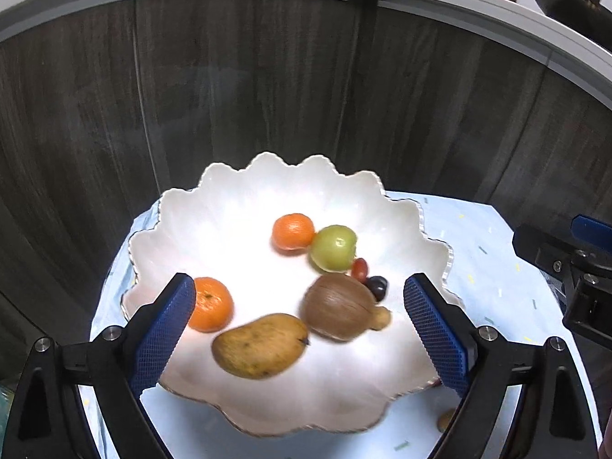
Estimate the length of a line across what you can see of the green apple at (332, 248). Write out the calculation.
Actual span ≈ 4.4 cm
Edges: (309, 246), (355, 250)
Apparent span = sqrt((355 - 309)^2 + (250 - 246)^2) = 46 px
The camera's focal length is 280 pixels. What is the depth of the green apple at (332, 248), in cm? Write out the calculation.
Depth = focal length * actual span / apparent span = 280 * 4.4 / 46 = 26.8 cm
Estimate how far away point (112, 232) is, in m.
0.401
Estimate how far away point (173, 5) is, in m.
0.276
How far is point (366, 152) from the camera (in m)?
0.636
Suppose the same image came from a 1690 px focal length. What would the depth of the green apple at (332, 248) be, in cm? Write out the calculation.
Depth = focal length * actual span / apparent span = 1690 * 4.4 / 46 = 161.7 cm
